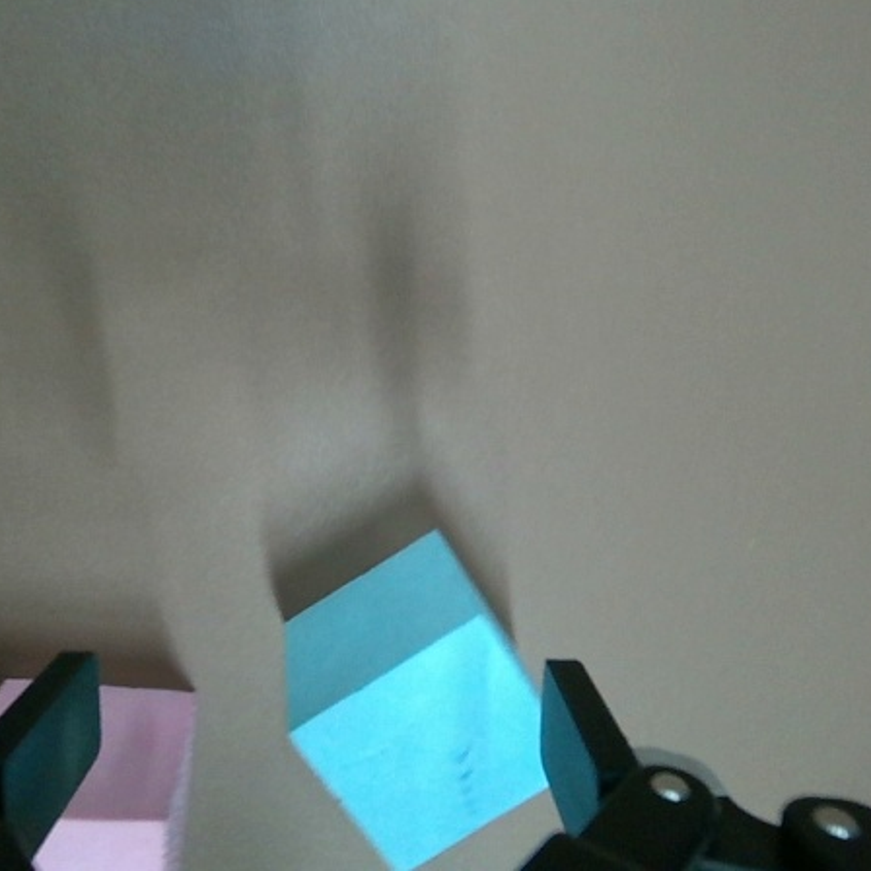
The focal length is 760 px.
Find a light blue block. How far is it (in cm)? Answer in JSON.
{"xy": [413, 696], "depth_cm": 19.8}
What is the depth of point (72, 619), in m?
0.245
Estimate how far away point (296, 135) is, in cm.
21.8
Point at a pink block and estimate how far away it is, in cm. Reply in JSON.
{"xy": [123, 821], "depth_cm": 19.8}
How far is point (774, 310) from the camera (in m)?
0.246
